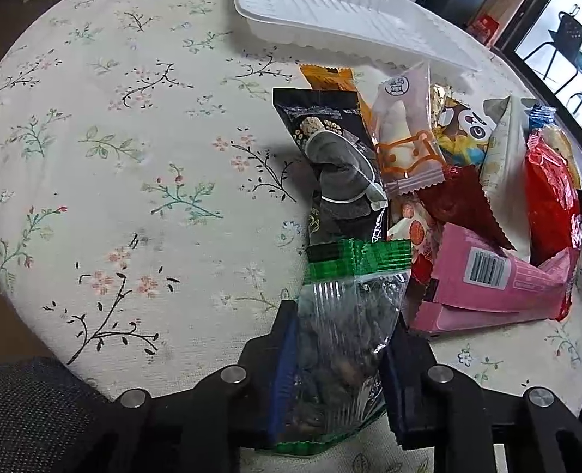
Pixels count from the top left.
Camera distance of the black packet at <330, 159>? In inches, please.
5 inches

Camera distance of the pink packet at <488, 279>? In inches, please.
5 inches

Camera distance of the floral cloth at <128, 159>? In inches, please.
7 inches

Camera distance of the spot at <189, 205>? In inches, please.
6 inches

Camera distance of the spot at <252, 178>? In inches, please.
7 inches

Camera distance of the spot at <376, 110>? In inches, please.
7 inches

